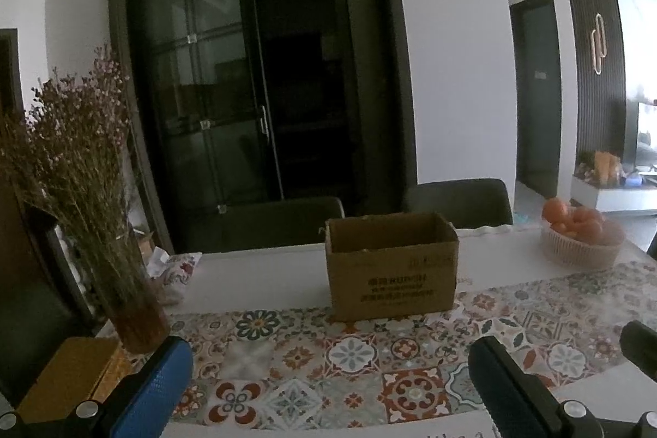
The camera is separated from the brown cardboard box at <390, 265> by 56 cm.
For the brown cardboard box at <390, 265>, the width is 23 cm.
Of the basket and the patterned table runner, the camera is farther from the basket.
